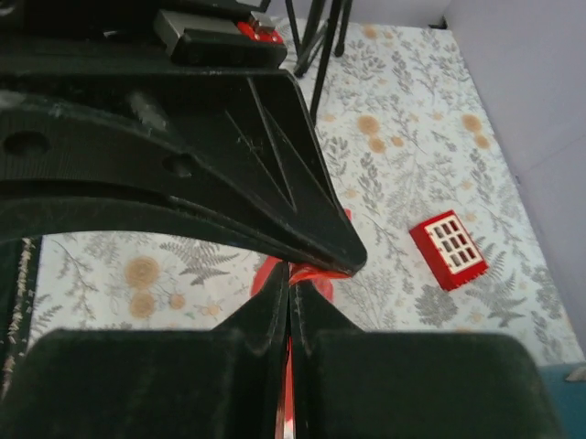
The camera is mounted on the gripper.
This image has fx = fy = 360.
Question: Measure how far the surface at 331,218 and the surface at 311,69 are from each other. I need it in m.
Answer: about 0.550 metres

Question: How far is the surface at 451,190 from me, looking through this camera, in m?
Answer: about 0.573 metres

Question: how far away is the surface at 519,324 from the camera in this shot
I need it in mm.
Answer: about 502 millimetres

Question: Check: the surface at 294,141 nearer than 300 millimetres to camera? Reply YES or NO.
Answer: YES

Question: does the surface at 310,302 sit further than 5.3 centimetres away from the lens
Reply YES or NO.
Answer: YES

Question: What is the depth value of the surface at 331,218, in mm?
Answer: about 135 millimetres

